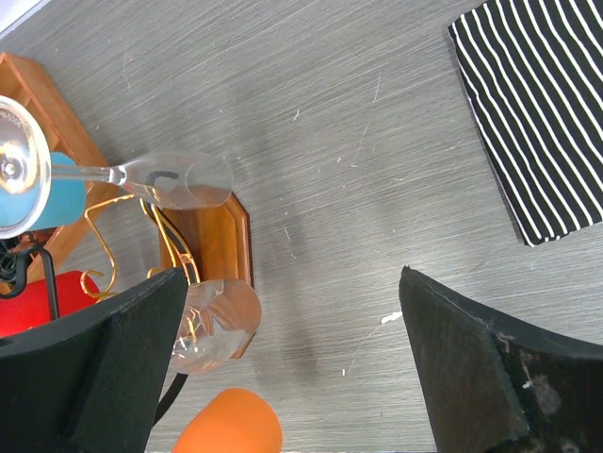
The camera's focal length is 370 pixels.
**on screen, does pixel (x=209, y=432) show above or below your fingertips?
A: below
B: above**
A: below

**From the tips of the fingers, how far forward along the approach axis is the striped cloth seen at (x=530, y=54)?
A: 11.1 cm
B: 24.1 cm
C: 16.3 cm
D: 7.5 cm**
B: 24.1 cm

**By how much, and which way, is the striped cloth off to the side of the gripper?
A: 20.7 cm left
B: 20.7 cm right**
B: 20.7 cm right

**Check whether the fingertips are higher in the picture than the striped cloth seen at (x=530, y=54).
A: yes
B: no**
B: no

